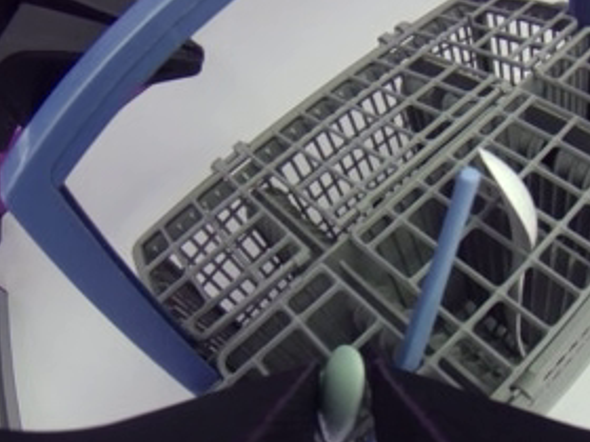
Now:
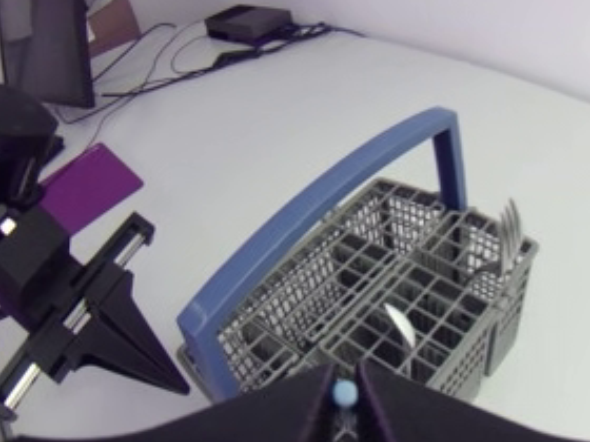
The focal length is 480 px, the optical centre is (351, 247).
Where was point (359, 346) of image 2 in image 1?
[427, 236]
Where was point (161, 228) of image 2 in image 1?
[201, 99]
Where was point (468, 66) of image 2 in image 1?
out of view
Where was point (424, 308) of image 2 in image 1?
[552, 172]
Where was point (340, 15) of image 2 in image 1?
out of view
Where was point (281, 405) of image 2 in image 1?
on the gripper
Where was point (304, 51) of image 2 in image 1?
out of view
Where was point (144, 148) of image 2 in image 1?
hidden
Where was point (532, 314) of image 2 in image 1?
out of view
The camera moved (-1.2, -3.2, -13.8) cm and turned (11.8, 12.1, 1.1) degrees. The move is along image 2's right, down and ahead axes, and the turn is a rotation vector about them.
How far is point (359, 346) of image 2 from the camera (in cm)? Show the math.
Same point in image 1: (427, 236)
Lens distortion: small
Corrected for the turn = (427, 236) rotated by (-11.8, -12.1, -1.1) degrees = (326, 335)
Disparity in x = 326 - 359 = -33 px
Pixels from centre = 326 - 351 = -25 px
Depth = (focal length × move right - pixels from centre × move ahead) / disparity = (480 × (-1.2) - (-25) × (-13.8)) / (-33) = (-576 - 345) / (-33) = -921 / (-33) = 27.9 cm
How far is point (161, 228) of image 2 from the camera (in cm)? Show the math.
Same point in image 1: (201, 99)
Lens distortion: too large to triangulate
Depth by eye ≈ 59.4 cm
